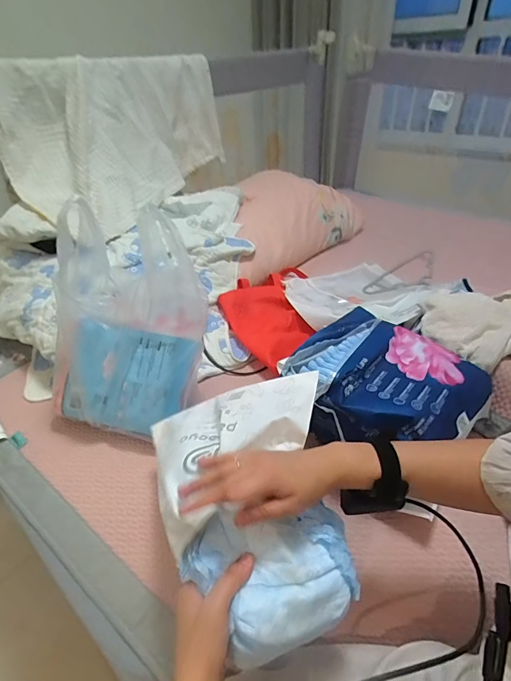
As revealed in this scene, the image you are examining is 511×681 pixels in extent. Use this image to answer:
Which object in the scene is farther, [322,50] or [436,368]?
[322,50]

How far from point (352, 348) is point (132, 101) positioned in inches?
32.82

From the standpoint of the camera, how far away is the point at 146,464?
639mm

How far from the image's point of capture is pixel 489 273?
108.5 centimetres

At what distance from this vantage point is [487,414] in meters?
0.644

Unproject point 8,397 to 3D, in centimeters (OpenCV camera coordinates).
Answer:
(-49.1, 11.4, 74.6)

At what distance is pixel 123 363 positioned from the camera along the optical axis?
65.1cm

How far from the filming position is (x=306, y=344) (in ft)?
2.216

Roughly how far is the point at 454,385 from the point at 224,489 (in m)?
0.392

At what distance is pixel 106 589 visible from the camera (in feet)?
1.648

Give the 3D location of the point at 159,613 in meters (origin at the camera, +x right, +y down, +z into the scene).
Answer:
(-0.121, 0.343, 0.470)

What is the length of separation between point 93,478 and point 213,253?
1.813ft

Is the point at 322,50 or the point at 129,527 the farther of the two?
the point at 322,50

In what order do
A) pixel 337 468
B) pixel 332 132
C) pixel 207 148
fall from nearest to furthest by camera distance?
pixel 337 468 → pixel 207 148 → pixel 332 132

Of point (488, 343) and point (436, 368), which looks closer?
point (436, 368)

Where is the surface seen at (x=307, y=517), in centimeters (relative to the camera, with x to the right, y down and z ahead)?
(5.6, 19.1, 40.5)

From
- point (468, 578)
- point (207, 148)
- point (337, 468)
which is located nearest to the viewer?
point (337, 468)

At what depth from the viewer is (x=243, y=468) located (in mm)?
376

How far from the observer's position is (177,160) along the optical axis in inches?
42.36

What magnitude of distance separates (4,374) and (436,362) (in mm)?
855

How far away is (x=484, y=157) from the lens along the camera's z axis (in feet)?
4.518

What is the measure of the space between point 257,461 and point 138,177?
0.874 m

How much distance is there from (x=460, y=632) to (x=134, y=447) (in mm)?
540
